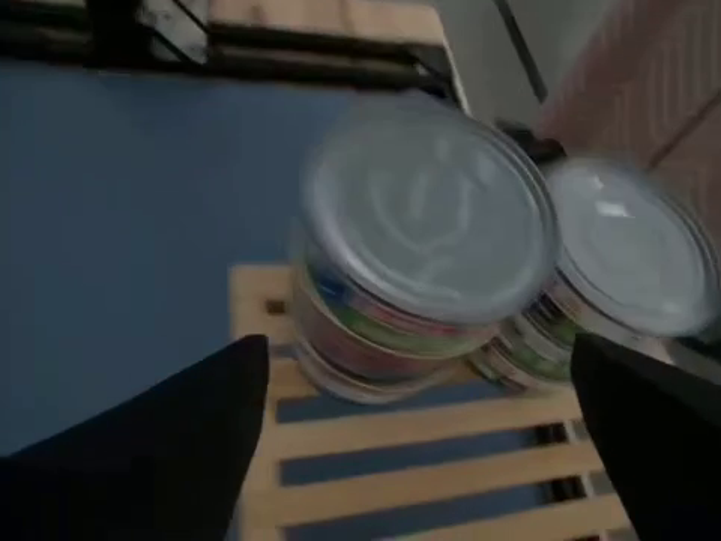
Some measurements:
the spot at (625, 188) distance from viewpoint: 20.6 centimeters
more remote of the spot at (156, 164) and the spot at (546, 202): The spot at (156, 164)
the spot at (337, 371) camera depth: 19.8 centimeters
